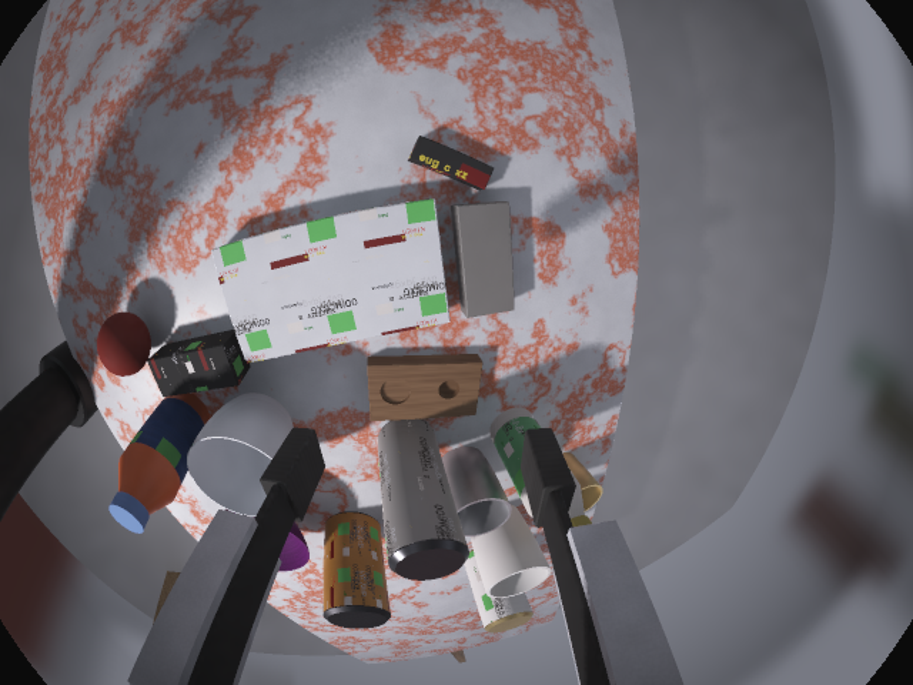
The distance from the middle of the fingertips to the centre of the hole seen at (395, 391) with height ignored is 5.0 centimeters.
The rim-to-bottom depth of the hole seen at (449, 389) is 0.7 centimeters.
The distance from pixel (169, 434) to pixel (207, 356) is 7.5 centimeters.
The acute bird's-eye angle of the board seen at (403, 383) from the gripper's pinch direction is 5 degrees.
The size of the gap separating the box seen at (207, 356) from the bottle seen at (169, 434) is 1.1 centimeters.
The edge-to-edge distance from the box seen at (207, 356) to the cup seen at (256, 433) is 1.5 centimeters.
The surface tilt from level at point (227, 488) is 87 degrees.
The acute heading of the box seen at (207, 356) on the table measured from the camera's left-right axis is 4 degrees.
